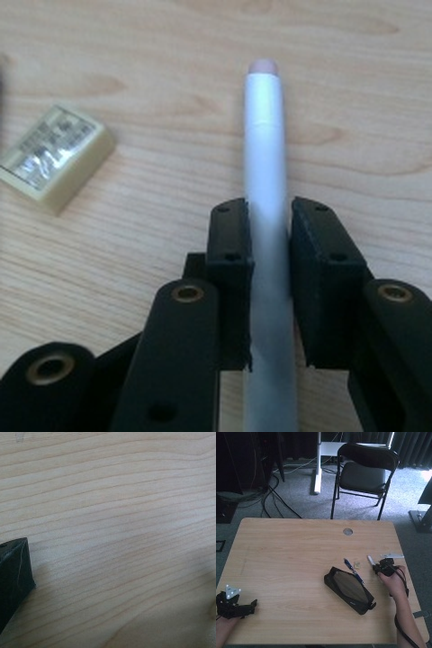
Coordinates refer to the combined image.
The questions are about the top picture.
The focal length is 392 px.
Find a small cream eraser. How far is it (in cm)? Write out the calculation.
Pixel: (54, 161)
Edges: (22, 193), (88, 116)
Size in the image = sqrt((88 - 22)**2 + (193 - 116)**2) = 101 px
Actual size ~ 3.2 cm
Depth = focal length * actual size / size in the image = 392 * 3.2 / 101 = 12.4 cm
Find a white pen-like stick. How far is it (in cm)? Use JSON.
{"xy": [267, 151], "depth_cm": 10.5}
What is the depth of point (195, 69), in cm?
15.2
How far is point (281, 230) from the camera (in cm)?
9.6
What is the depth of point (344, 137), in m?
0.135
